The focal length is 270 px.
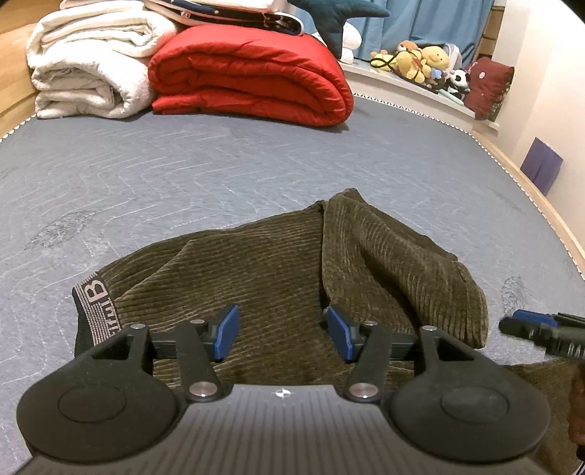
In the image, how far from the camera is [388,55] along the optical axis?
3.927 feet

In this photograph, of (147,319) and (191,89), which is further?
(191,89)

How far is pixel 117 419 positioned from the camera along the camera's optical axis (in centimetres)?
4.3

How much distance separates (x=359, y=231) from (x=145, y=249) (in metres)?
0.276

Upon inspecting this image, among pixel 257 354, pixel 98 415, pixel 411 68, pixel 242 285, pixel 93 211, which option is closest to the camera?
pixel 98 415

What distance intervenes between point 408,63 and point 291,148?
3.655ft

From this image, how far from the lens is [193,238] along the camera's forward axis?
1.105 ft

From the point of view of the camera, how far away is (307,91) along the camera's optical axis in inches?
24.87

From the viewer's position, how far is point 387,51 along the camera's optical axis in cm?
127.9

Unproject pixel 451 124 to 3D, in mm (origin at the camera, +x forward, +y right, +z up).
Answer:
(1147, 895, 646)

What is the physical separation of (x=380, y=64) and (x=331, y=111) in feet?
3.164

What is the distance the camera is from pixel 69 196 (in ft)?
1.266

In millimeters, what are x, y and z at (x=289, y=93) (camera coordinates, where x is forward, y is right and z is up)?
(643, 11, 404)

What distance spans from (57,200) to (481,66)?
6.251 feet

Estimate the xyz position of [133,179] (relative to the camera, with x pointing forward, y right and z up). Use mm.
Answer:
(443, -285, 122)

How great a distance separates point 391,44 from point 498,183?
1267 millimetres

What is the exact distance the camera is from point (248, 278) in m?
0.312

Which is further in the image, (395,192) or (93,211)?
(395,192)

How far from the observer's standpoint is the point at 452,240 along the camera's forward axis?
1.509ft

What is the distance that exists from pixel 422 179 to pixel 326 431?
0.697 meters

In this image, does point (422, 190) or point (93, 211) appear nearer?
point (93, 211)

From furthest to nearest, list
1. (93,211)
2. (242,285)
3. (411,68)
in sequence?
1. (411,68)
2. (93,211)
3. (242,285)

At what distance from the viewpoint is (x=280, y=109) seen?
2.247ft
